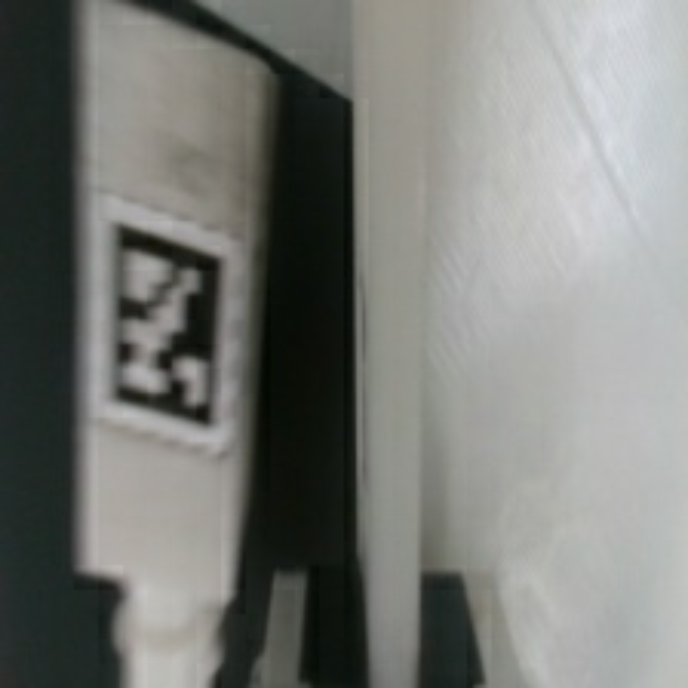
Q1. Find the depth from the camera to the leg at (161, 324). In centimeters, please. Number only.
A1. 8.8

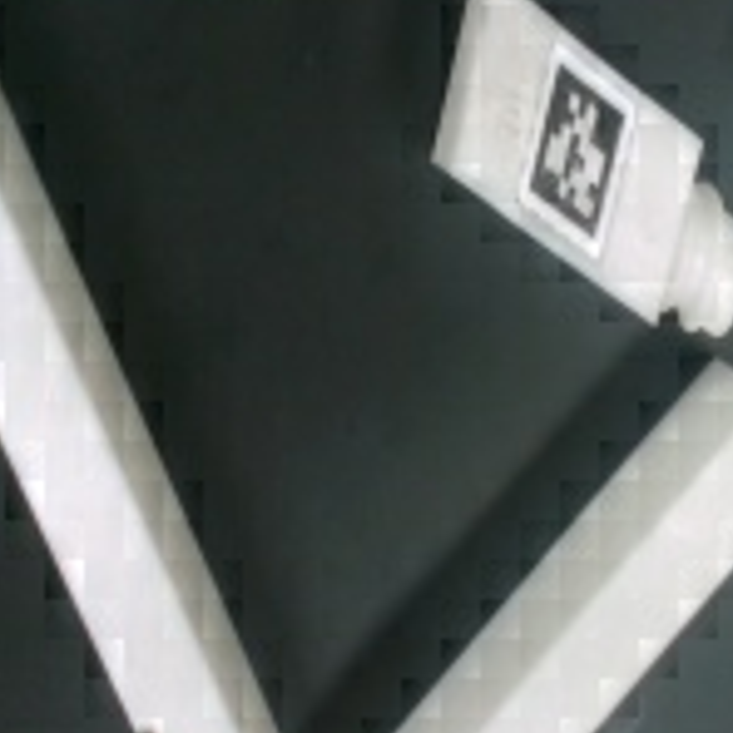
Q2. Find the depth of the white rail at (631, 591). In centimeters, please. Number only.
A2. 21.8

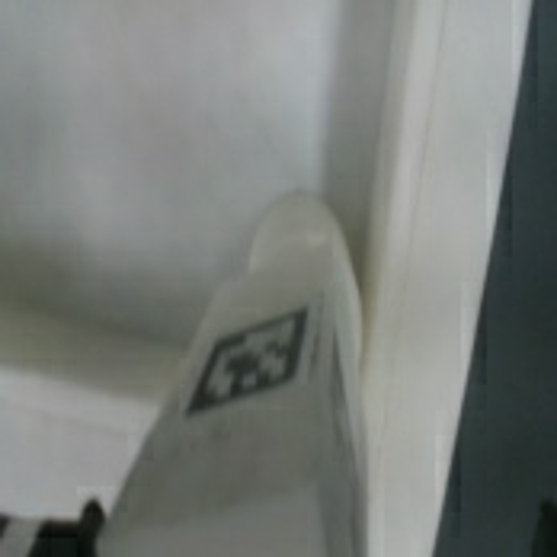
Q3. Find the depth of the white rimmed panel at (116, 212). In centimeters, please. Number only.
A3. 15.7

